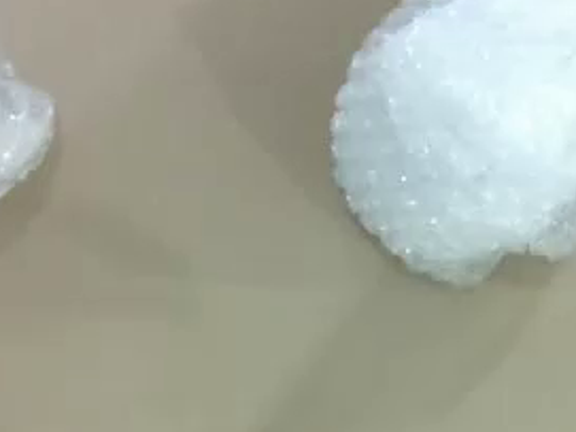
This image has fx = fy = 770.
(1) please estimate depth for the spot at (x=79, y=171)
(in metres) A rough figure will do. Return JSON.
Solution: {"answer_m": 0.28}
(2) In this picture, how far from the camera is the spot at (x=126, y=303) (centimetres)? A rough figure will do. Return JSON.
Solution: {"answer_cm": 27}
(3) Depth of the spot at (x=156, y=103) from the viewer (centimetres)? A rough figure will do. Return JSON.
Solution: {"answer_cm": 29}
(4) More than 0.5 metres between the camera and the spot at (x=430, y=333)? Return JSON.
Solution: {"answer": false}
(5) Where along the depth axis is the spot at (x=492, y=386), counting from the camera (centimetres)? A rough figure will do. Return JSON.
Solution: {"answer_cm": 26}
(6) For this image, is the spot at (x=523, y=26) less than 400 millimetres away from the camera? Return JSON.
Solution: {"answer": true}
